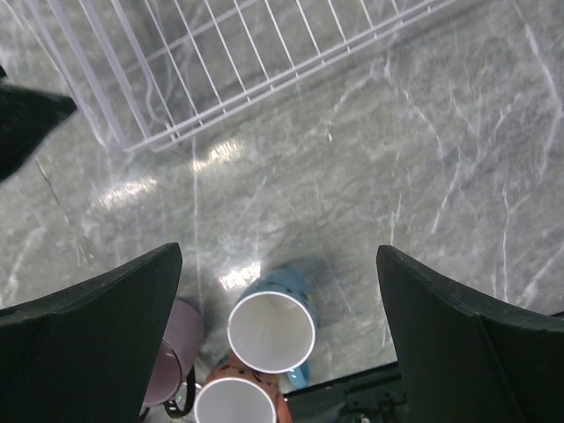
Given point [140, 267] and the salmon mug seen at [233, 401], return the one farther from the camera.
the salmon mug seen at [233, 401]
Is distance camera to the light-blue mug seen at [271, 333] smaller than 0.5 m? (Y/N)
Y
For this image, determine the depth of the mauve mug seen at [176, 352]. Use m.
roughly 0.352 m
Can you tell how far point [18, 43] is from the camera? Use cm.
roughly 39.6 cm
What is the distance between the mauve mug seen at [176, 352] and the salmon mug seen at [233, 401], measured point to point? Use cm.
roughly 8.3 cm
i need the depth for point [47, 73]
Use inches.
roughly 15.7 in
